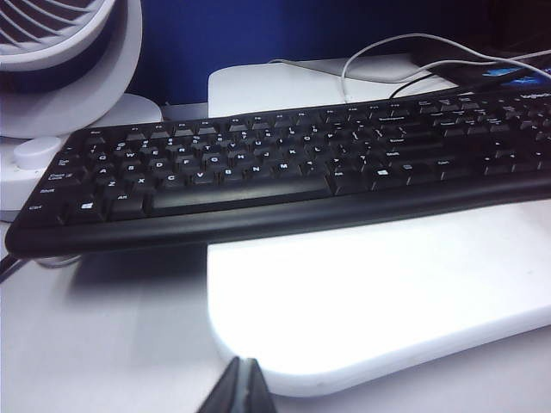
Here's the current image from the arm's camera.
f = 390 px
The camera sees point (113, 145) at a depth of 0.307 m.
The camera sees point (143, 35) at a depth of 0.519 m.
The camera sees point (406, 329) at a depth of 0.183 m.
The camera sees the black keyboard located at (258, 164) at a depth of 0.270 m.
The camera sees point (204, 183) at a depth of 0.255 m.
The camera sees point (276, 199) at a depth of 0.243 m.
